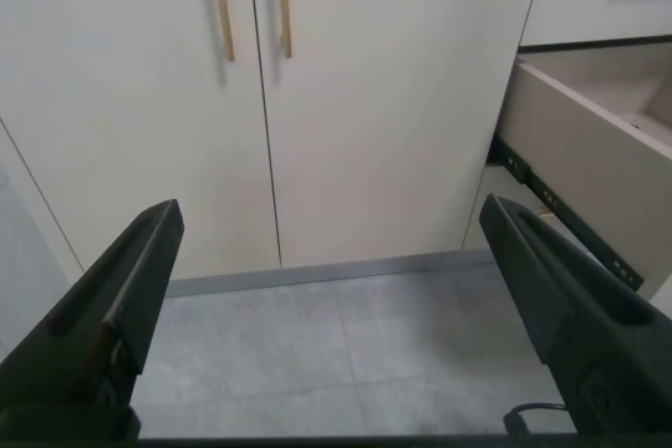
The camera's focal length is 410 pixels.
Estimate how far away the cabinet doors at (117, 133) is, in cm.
62.2
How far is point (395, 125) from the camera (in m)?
0.669
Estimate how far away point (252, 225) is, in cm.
77.9
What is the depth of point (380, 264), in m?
1.002
